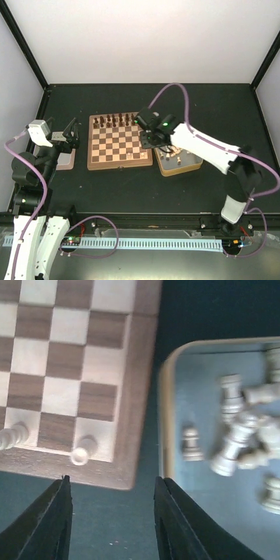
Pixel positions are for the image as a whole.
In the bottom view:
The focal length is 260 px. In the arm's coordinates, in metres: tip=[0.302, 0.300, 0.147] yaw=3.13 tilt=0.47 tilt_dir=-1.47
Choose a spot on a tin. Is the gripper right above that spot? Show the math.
Tin: at (165, 407)
Going straight down, the gripper lands at: (120, 445)
Gap right in the image ≈ 0.034 m
Gap up in the image ≈ 0.030 m
Image right, in the arm's axes = (cos(yaw), sin(yaw)) = (cos(3.13), sin(3.13)) = (-1.000, 0.012)
Image up, in the arm's axes = (-sin(yaw), cos(yaw)) = (-0.012, -1.000)
Move = gap right × image right + gap up × image up = 0.034 × (-1.000, 0.012) + 0.030 × (-0.012, -1.000) = (-0.034, -0.030) m
Goal = tip + move = (0.302, 0.300) + (-0.034, -0.030) = (0.268, 0.270) m
Distance to move = √((-0.034)² + (-0.030)²) = 0.045 m
Lined up (within 0.02 m)? 0.045 ≥ 0.02, so no
